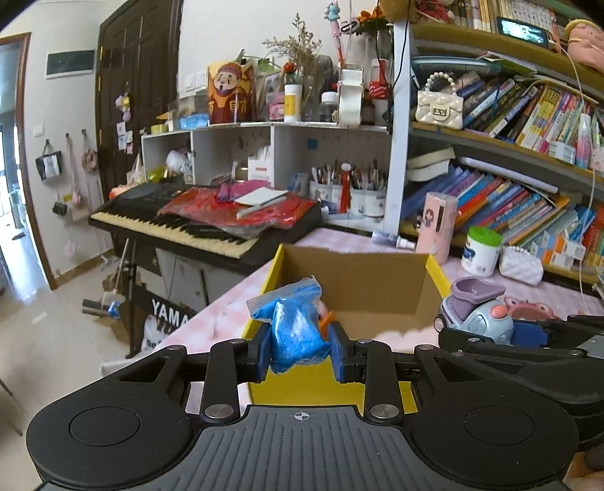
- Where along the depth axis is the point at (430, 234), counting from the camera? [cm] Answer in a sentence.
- The depth of the point at (430, 234) is 62.7 centimeters.
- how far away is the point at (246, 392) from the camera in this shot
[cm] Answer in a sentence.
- The point at (246, 392) has a depth from the camera of 32.0 centimeters.
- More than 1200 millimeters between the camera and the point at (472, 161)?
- no
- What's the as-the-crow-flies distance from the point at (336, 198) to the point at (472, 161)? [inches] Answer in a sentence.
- A straight line from the point at (336, 198) to the point at (472, 161) would be 19.4 inches long.
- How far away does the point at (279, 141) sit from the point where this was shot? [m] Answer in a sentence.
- The point at (279, 141) lies at roughly 0.899 meters from the camera.
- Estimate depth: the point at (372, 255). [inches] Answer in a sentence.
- The distance between the lens and the point at (372, 255) is 16.8 inches.
